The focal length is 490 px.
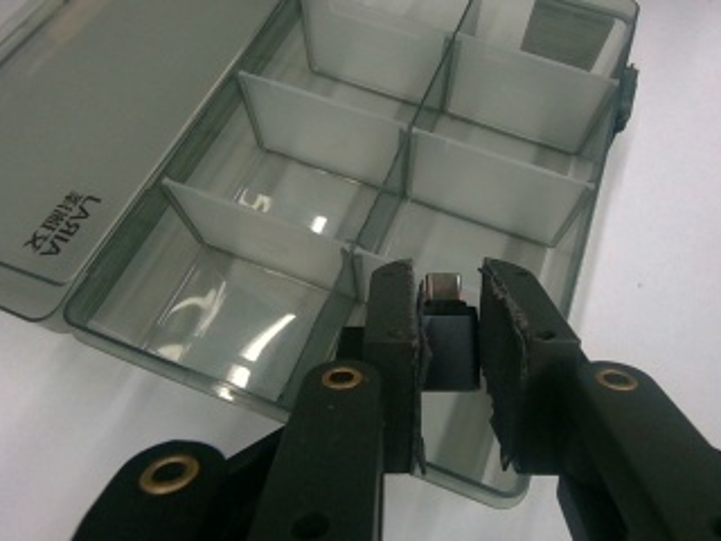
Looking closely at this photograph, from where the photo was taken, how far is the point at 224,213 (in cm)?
15.8

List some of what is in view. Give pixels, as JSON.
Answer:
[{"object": "small dark block", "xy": [447, 339]}]

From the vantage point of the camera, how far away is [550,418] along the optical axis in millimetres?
63

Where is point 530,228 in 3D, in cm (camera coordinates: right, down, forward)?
(6.5, -1.6, 18.1)

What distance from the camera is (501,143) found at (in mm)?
210

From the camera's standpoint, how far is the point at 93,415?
0.556 ft

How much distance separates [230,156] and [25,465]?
5.01 inches

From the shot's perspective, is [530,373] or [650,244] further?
[650,244]

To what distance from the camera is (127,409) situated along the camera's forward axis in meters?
0.170

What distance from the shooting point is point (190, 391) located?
0.172 meters

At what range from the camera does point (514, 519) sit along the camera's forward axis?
15.2 cm

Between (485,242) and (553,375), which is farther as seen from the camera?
(485,242)

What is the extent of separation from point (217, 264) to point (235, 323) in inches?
0.96

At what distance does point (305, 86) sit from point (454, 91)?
0.068m

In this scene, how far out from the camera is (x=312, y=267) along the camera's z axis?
0.169m

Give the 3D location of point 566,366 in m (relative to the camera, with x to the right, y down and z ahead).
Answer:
(0.027, 0.013, 0.062)

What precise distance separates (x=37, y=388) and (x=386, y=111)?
169mm

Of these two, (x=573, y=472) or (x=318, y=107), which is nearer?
(x=573, y=472)
